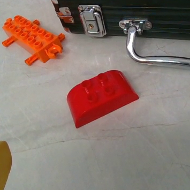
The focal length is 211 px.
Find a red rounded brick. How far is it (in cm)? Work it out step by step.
Location: (101, 97)
Edge pixels: (69, 110), (128, 81)
Apparent span = √((128 - 69)² + (110 - 81)²) = 66 px
True span ≈ 6.0 cm
Distance = focal length × true span / apparent span = 211 × 6.0 / 66 = 19.2 cm
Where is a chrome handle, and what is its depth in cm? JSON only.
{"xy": [180, 60], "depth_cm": 20.5}
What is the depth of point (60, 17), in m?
0.255
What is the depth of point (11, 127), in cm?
20.3
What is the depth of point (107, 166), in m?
0.163
